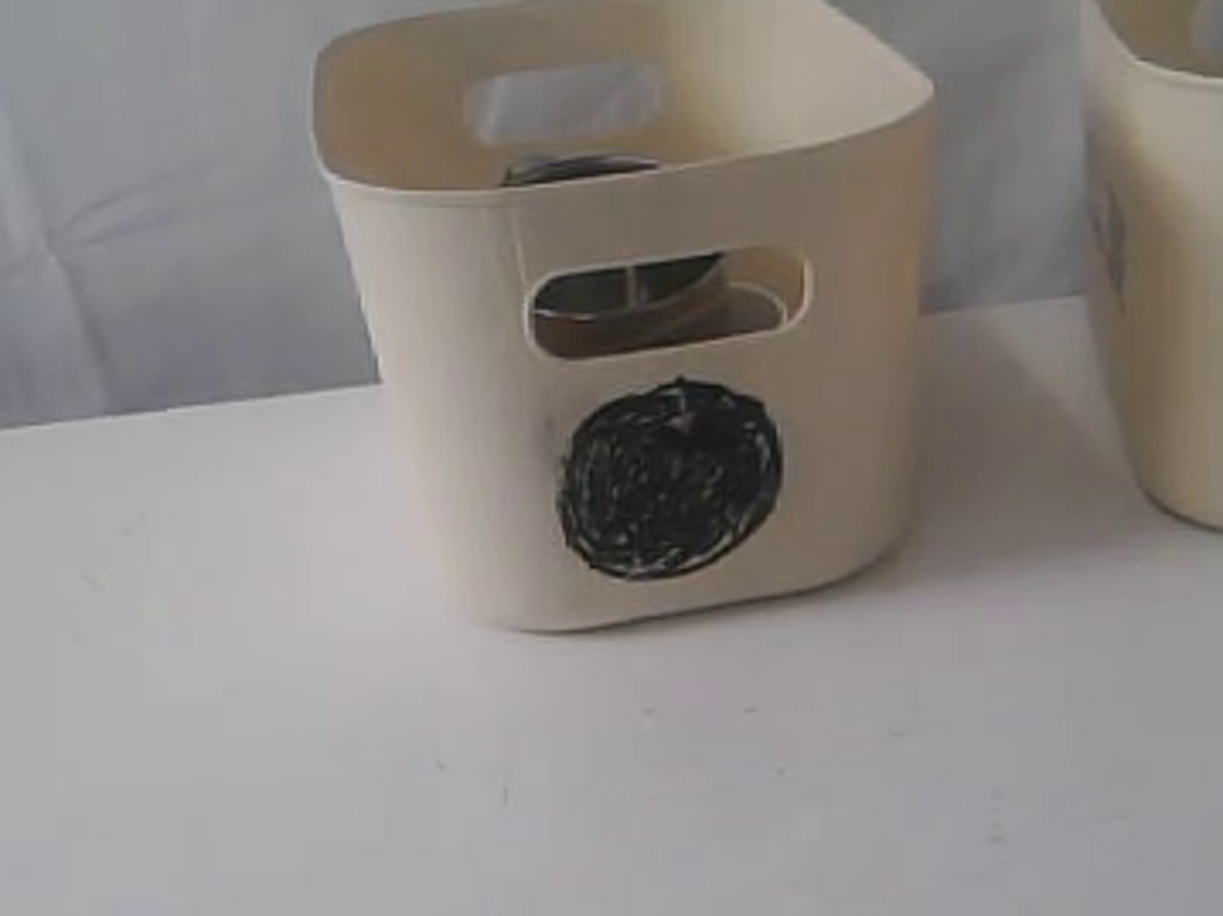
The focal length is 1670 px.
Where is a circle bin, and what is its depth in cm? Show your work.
Location: (614, 475)
Edges: (371, 340), (918, 264)
Size in the image = √((918 - 371)² + (340 - 264)²) = 552 px
Actual size ≈ 15.8 cm
Depth = focal length × actual size / size in the image = 1670 × 15.8 / 552 = 47.8 cm
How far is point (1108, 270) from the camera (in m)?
0.563
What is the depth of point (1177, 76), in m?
0.454
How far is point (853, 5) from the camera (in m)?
0.719
